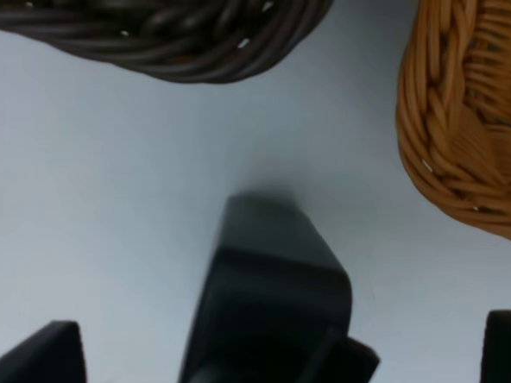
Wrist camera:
fingertip plane to the bottle near [266, 294]: 5 mm
fingertip aim correction toward the bottle near [266, 294]: Left 4 mm / up 10 mm
